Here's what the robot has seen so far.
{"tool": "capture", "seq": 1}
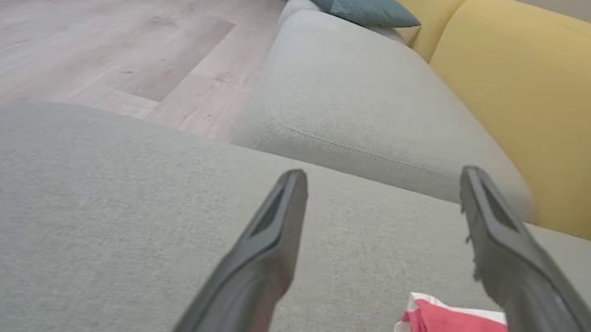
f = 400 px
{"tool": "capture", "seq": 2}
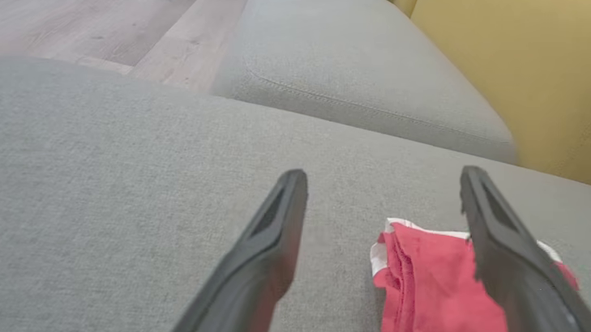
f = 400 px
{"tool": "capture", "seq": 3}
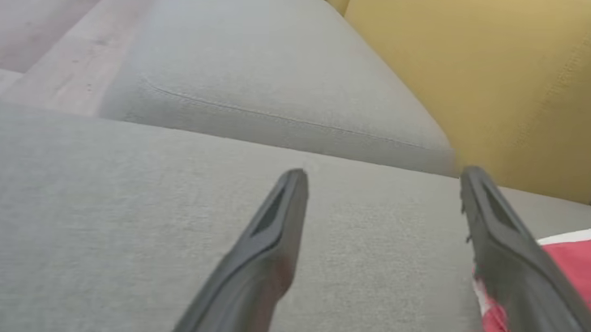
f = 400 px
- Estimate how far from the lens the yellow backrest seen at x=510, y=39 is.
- ~25.9 inches
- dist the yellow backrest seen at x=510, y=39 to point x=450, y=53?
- ~7.0 inches
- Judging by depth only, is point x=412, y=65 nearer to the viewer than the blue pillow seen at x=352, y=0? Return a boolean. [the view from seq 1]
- true
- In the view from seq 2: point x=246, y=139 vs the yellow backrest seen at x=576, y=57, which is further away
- the yellow backrest seen at x=576, y=57
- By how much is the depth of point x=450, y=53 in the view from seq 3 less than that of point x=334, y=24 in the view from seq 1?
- 19.7 inches
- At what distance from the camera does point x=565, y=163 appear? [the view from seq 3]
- ~25.4 inches
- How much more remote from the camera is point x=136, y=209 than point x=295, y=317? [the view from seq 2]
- ~1.7 inches
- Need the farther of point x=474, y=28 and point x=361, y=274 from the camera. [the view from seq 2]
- point x=474, y=28
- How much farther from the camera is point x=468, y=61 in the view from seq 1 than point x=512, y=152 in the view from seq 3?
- 23.1 inches
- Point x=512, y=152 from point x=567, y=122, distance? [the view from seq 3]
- ~4.1 inches
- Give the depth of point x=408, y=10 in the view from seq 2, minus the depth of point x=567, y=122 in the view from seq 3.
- 39.4 inches
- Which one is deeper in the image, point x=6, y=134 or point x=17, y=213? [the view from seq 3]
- point x=6, y=134
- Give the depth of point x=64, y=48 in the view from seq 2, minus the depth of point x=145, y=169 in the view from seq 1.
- 33.8 inches
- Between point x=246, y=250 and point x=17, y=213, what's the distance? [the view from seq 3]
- ~9.3 inches
